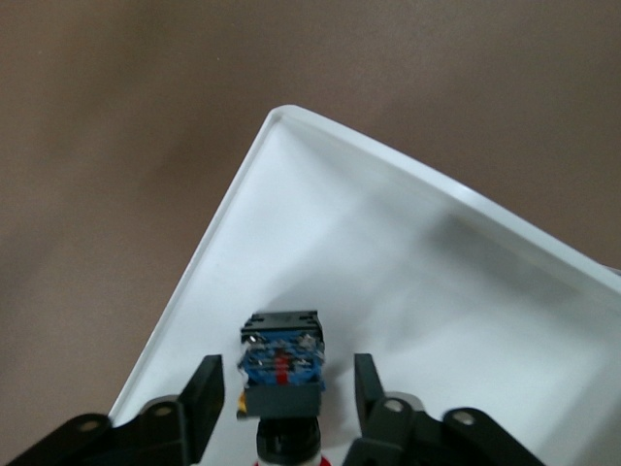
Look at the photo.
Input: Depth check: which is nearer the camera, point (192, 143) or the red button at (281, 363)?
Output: the red button at (281, 363)
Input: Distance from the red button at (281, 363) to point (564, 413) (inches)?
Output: My estimate is 7.1 inches.
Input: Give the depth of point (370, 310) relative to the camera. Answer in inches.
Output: I'd estimate 9.1 inches.
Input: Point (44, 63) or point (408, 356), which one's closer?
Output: Point (408, 356), I think.
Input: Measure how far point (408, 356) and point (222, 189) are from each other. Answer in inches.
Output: That's roughly 7.9 inches.
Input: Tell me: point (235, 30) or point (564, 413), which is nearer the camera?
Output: Point (564, 413), I think.
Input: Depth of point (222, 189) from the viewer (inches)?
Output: It's about 12.7 inches away.
